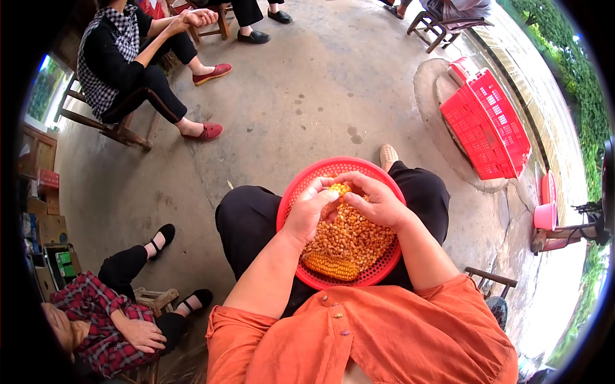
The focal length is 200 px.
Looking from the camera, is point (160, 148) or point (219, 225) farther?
point (160, 148)

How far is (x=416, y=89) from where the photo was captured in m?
1.040

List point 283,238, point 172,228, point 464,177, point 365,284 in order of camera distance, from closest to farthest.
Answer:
point 283,238
point 365,284
point 172,228
point 464,177

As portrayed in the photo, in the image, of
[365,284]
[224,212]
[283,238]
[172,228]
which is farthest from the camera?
[172,228]

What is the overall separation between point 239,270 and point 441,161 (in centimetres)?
110.9

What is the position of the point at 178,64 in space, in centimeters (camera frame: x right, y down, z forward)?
(-92.1, -80.5, 86.3)

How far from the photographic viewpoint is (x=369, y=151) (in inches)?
36.22

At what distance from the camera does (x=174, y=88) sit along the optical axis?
85.9 centimetres

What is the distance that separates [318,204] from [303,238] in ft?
0.224

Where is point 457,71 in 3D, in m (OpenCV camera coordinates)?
(0.982, -0.811, 0.954)

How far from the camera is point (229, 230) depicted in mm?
365

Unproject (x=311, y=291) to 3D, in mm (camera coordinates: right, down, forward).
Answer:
(-16, 232, 393)

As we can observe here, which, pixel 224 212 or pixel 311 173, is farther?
pixel 311 173

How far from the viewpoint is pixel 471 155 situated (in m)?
0.928

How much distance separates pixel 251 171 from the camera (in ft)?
2.776

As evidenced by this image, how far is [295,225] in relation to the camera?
332 millimetres

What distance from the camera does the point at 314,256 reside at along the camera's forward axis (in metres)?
0.424

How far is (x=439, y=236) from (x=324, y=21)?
59.38 inches

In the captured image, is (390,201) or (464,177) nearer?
(390,201)

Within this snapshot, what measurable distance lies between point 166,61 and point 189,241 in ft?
3.596

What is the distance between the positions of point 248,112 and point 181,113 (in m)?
0.343

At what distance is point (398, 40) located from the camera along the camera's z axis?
1.127 metres

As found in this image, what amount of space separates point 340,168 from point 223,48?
1.223 meters
